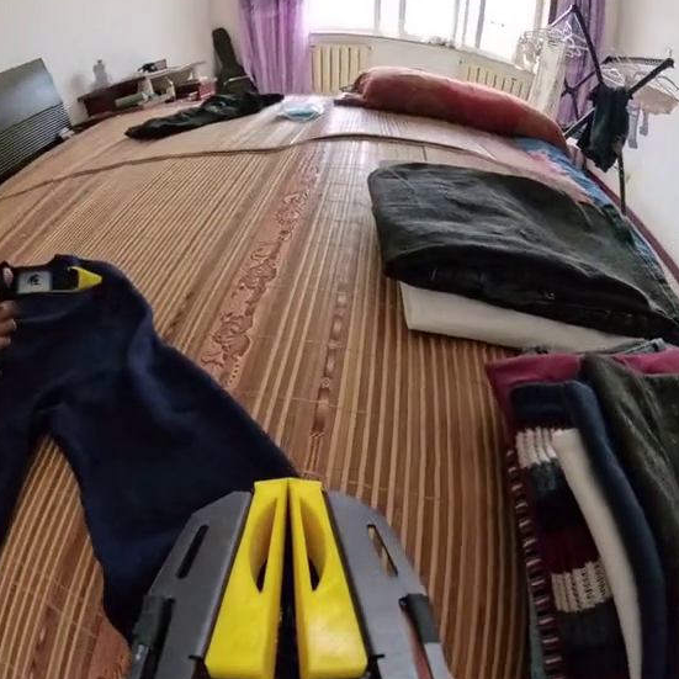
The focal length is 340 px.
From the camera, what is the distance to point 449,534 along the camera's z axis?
8.91 inches

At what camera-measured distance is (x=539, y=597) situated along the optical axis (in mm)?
175

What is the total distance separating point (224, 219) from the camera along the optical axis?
57.6 cm

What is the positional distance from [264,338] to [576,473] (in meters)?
0.29

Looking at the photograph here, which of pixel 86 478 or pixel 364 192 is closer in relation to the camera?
pixel 86 478

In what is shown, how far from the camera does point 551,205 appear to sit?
0.50 m

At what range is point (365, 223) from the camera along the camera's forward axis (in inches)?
20.37

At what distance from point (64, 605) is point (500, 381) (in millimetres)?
410

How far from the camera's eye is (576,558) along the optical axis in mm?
148

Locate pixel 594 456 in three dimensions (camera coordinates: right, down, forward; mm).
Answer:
(145, 53, 159)

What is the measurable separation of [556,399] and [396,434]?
13.0 centimetres

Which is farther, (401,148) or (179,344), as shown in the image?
(401,148)

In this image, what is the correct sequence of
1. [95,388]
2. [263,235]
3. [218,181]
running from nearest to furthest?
1. [95,388]
2. [263,235]
3. [218,181]

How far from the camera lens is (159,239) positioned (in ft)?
1.79

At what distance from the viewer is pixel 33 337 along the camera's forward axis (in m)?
0.36

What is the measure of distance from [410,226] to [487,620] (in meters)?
0.38

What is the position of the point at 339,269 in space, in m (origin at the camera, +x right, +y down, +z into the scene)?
(0.001, -0.086, 0.431)

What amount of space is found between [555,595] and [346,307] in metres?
0.32

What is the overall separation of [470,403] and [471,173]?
378mm

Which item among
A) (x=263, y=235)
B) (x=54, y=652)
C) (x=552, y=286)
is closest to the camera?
(x=54, y=652)

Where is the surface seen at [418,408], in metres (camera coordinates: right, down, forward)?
(0.071, 0.059, 0.303)

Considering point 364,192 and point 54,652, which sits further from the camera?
point 364,192

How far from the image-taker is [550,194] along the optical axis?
511 millimetres
